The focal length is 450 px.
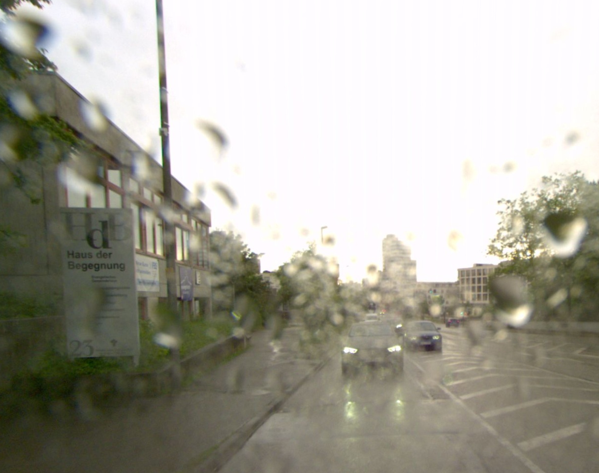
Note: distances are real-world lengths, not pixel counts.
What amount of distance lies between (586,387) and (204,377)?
380 inches

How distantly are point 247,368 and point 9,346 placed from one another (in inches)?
254

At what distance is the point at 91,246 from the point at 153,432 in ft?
15.3

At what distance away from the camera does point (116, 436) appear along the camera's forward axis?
21.3ft

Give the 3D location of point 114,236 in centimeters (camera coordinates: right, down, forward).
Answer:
(-351, 13, 1016)

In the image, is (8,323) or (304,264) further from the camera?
(304,264)

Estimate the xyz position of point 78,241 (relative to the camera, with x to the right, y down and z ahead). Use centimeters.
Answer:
(-416, 24, 1017)

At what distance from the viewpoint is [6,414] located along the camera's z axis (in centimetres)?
844

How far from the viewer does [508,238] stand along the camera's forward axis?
46549mm

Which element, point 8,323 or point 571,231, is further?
point 571,231

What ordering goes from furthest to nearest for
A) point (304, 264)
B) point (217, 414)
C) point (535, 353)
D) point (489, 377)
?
1. point (304, 264)
2. point (535, 353)
3. point (489, 377)
4. point (217, 414)

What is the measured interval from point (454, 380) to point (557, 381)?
2.52 metres

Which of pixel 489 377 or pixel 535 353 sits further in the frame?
pixel 535 353

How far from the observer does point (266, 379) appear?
12.0 m

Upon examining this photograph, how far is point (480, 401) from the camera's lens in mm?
7596

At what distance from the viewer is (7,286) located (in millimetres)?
11562

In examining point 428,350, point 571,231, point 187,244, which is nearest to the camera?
point 428,350

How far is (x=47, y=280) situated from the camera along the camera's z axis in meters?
11.5

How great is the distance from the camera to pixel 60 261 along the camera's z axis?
11685 millimetres

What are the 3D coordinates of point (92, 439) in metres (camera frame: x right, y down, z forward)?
(-2.75, 2.80, 6.46)

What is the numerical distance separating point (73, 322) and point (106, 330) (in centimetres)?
60

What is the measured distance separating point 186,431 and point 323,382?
19.5 ft

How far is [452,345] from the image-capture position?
74.4 ft
